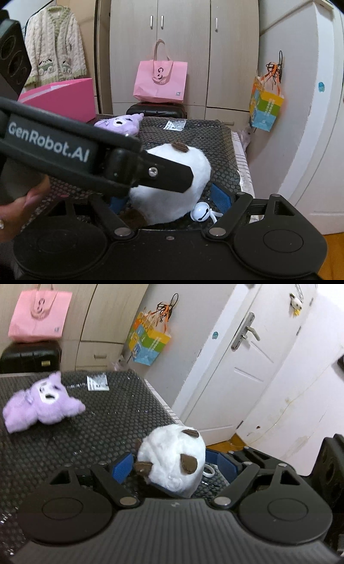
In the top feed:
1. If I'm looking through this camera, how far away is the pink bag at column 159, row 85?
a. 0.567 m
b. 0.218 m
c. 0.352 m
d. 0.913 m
d.
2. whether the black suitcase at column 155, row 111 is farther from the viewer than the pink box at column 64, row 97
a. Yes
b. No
a.
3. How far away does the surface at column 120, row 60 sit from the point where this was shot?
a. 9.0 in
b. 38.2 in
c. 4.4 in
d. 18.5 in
b.
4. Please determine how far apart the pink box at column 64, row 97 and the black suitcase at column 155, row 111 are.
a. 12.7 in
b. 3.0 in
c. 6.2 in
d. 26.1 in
d.
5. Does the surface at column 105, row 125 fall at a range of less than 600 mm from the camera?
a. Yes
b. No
a.
